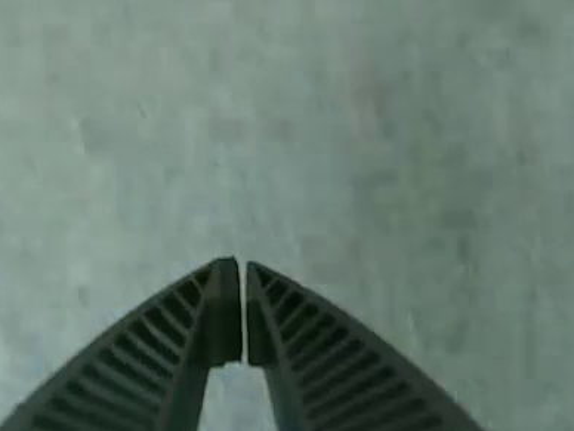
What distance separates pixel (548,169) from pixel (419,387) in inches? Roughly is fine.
approx. 10 in

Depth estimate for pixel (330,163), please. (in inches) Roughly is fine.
approx. 14 in

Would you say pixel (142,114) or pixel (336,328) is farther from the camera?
pixel (142,114)

